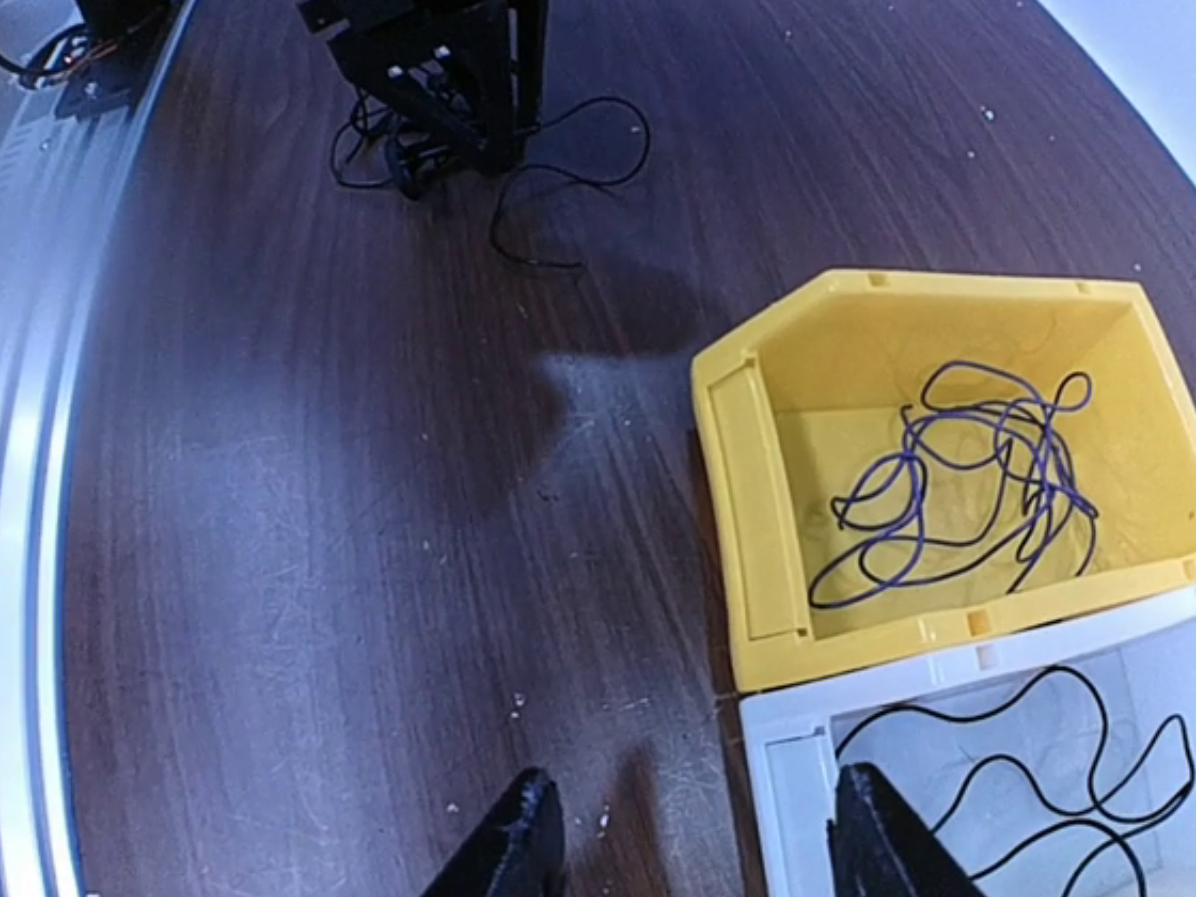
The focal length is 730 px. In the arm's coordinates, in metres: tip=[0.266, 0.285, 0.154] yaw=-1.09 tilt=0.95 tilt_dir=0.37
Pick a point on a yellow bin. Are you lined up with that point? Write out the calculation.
Yellow bin: at (801, 389)
Going straight down, the gripper lands at: (632, 802)
Offset right in the picture ≈ 0.060 m
Offset up in the picture ≈ 0.147 m
Picture right, in the arm's axes = (cos(yaw), sin(yaw)) = (cos(-1.09), sin(-1.09)) = (0.462, -0.887)
Picture up, in the arm's axes = (-sin(yaw), cos(yaw)) = (0.887, 0.462)
Move = offset right × picture right + offset up × picture up = 0.060 × (0.462, -0.887) + 0.147 × (0.887, 0.462) = (0.158, 0.015) m
Goal = tip + move = (0.266, 0.285) + (0.158, 0.015) = (0.424, 0.300) m
Distance to move = √(0.158² + 0.015²) = 0.159 m
Lined up (within 0.02 m)? 0.159 ≥ 0.02, so no
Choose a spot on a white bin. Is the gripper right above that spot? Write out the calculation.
White bin: at (1192, 650)
Going straight down, the gripper lands at: (632, 802)
Offset right in the picture ≈ 0.200 m
Offset up in the picture ≈ 0.032 m
Picture right, in the arm's axes = (cos(yaw), sin(yaw)) = (cos(-1.09), sin(-1.09)) = (0.462, -0.887)
Picture up, in the arm's axes = (-sin(yaw), cos(yaw)) = (0.887, 0.462)
Move = offset right × picture right + offset up × picture up = 0.200 × (0.462, -0.887) + 0.032 × (0.887, 0.462) = (0.121, -0.163) m
Goal = tip + move = (0.266, 0.285) + (0.121, -0.163) = (0.387, 0.122) m
Distance to move = √(0.121² + (-0.163)²) = 0.203 m
Lined up (within 0.02 m)? 0.203 ≥ 0.02, so no
